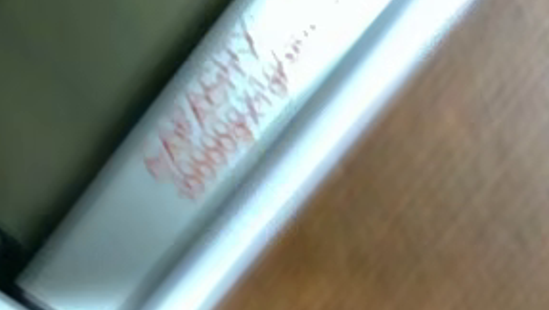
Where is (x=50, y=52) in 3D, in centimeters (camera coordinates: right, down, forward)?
(-2.4, -1.1, 6.6)

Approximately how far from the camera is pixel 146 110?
0.07 metres

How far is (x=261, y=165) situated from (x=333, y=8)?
19 millimetres

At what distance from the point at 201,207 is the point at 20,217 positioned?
21 millimetres

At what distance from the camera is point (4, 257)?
0.224ft

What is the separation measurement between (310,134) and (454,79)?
0.03 meters

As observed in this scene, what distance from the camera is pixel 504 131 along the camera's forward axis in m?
0.10

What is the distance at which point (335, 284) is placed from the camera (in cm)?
9.4

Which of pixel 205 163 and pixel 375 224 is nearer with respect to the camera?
pixel 205 163

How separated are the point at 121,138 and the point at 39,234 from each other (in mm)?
15

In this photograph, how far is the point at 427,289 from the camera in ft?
0.32

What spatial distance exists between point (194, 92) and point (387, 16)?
24 millimetres

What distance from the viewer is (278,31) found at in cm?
7.3

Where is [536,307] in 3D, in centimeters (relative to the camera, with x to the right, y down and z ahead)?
(4.0, 2.4, 10.0)

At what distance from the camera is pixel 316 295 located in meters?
0.09

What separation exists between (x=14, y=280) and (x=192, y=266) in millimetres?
21

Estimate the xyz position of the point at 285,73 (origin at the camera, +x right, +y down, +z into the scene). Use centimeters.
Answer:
(0.1, -0.9, 7.3)

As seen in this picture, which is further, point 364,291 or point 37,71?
point 364,291

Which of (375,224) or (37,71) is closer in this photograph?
(37,71)

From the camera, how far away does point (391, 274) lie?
0.313ft

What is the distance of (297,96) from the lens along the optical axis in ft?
0.24
